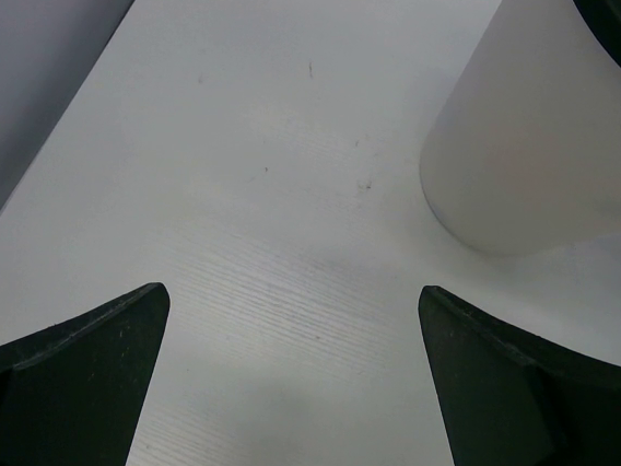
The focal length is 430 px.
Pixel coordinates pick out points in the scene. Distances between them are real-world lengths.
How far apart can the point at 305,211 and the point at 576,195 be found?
211mm

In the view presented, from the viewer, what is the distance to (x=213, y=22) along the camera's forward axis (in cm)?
43.2

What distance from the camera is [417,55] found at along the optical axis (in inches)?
17.17

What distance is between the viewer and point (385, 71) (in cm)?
42.8

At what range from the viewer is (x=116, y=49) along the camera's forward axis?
0.416 metres

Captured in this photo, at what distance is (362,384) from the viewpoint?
34.5 centimetres

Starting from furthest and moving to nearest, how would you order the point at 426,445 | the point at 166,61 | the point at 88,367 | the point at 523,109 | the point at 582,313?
the point at 166,61, the point at 582,313, the point at 426,445, the point at 523,109, the point at 88,367

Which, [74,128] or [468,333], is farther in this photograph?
[74,128]

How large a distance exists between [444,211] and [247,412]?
23.3 cm

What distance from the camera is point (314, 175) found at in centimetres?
39.3

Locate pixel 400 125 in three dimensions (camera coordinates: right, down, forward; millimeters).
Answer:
(87, -103, 413)

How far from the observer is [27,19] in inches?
14.56

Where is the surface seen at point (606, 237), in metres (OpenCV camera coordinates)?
(0.276, 0.005, 0.395)

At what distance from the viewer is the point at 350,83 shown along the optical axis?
1.384 feet

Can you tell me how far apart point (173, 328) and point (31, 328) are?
0.114m

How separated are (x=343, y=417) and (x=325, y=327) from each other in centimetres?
7.2

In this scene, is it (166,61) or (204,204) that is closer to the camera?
(204,204)

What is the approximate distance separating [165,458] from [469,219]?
301mm

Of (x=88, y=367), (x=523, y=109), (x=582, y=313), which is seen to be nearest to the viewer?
(x=88, y=367)

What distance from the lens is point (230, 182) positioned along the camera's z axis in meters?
0.386

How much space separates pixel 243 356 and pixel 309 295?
0.241 ft

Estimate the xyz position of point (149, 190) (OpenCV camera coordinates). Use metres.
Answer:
(-0.143, -0.037, 0.378)

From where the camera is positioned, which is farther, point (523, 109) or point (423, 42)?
point (423, 42)
